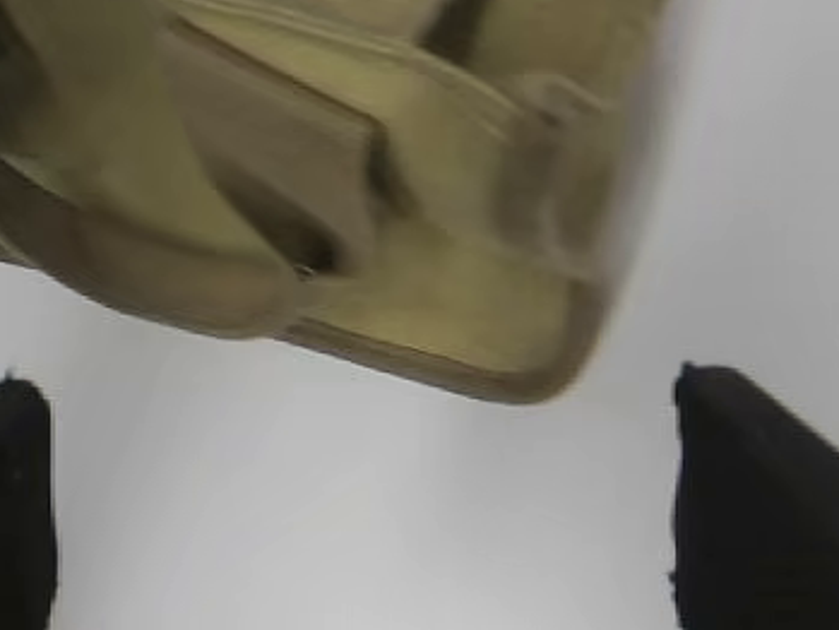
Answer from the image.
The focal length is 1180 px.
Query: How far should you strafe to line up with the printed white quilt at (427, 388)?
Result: This photo doesn't show any printed white quilt.
